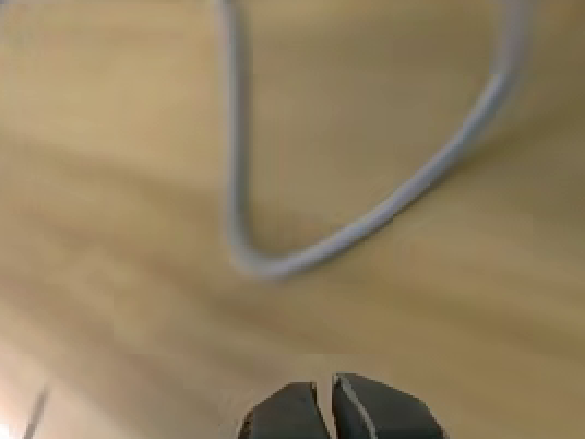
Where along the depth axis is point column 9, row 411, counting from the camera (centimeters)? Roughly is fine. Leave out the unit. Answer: 57
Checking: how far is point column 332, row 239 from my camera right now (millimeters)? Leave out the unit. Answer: 379
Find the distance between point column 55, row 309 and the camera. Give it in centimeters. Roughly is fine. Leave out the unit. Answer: 56
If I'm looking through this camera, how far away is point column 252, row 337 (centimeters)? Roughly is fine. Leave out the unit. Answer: 41
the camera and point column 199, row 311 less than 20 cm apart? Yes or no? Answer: No
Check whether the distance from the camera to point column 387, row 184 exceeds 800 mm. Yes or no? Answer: No
